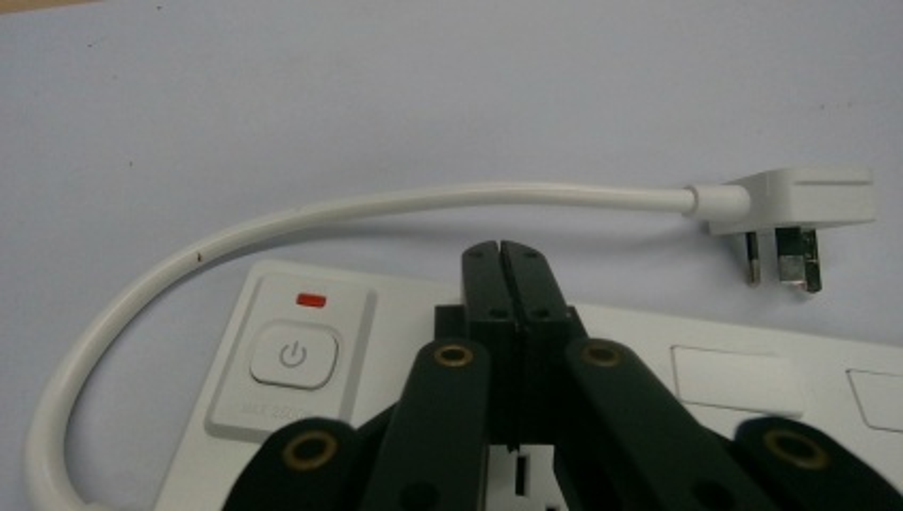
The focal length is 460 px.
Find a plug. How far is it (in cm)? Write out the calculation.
Position in the image: (803, 199)
Edges: (792, 169), (792, 284)
Size in pixels = 284 - 169 = 115 px
True size: about 3.5 cm
Depth = focal length * true size / size in pixels = 460 * 3.5 / 115 = 14.0 cm
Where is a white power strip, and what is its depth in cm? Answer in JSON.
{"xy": [331, 326], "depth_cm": 10.7}
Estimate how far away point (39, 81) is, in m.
0.177
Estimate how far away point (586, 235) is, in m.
0.160
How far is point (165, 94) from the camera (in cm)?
17.9
